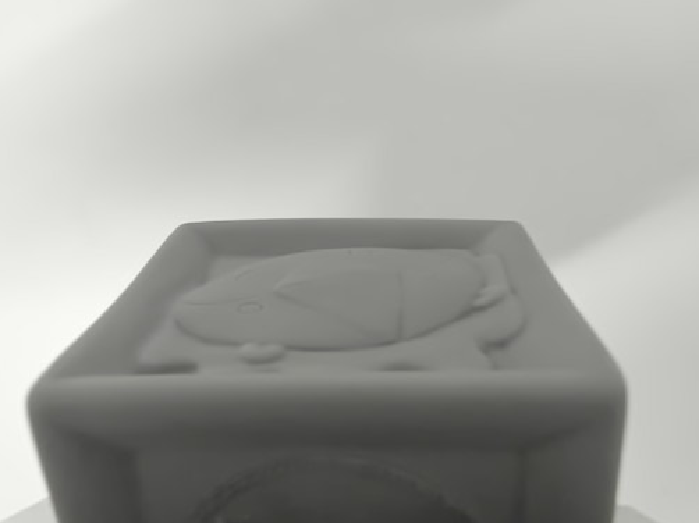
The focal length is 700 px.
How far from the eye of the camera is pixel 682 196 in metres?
0.181

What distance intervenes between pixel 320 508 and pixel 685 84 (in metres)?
0.148

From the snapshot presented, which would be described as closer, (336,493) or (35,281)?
(336,493)

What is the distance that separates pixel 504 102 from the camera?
17.5 cm

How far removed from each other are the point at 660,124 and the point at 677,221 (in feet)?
0.084

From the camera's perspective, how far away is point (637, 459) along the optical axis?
0.203 m

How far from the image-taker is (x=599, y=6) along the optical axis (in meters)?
0.168

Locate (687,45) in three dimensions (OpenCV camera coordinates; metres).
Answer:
(0.081, -0.052, 0.170)

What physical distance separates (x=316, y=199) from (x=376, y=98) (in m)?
0.030

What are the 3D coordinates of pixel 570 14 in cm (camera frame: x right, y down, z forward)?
(5.2, -5.8, 16.9)

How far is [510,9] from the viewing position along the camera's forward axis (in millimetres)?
169

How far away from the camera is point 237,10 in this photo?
0.170 metres

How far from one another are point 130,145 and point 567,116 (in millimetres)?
110

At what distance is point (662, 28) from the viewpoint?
169 mm

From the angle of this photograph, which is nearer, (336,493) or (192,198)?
(336,493)

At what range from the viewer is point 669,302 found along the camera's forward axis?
0.189 metres

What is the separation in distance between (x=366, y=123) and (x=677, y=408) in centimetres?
11.7

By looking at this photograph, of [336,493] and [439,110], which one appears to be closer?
[336,493]

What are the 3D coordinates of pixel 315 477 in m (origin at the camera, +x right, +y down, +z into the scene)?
(-0.003, 0.022, 0.071)

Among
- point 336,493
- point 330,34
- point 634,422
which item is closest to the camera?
point 336,493

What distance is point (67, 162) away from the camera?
0.594ft

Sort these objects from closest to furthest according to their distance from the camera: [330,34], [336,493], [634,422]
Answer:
[336,493]
[330,34]
[634,422]

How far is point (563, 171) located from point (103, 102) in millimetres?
116
